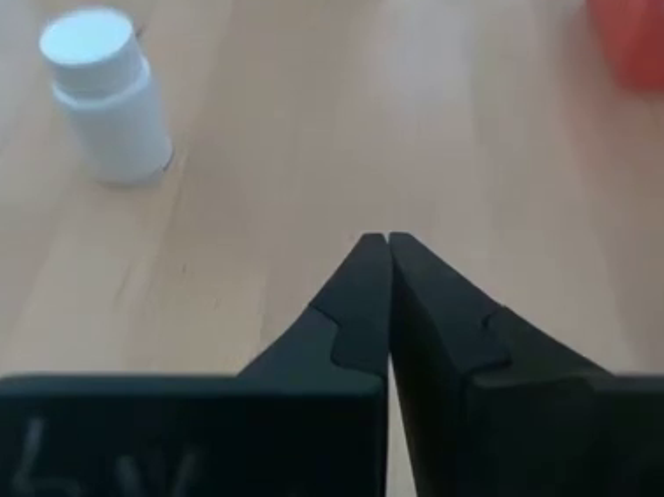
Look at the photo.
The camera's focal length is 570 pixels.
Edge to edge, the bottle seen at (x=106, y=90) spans 4 cm.
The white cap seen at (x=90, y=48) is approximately 3 cm in width.
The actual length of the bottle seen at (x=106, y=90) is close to 8 cm.
